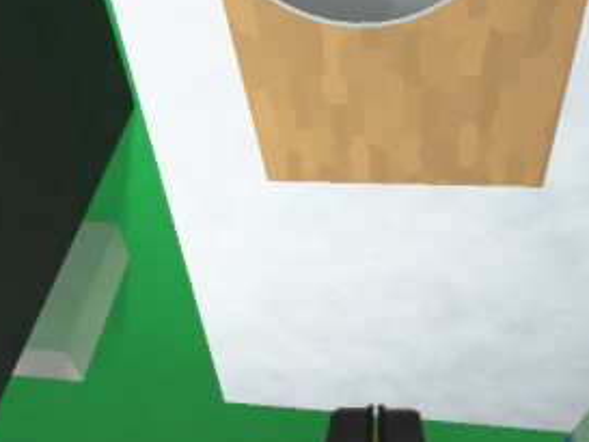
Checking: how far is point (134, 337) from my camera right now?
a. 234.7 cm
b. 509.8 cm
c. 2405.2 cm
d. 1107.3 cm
a

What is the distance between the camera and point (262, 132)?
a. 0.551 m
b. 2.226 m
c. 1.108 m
a

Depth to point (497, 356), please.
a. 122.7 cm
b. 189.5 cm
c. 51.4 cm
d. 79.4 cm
d

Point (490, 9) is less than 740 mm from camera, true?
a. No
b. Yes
b

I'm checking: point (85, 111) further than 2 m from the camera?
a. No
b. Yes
a

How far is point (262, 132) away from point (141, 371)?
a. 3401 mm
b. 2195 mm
b

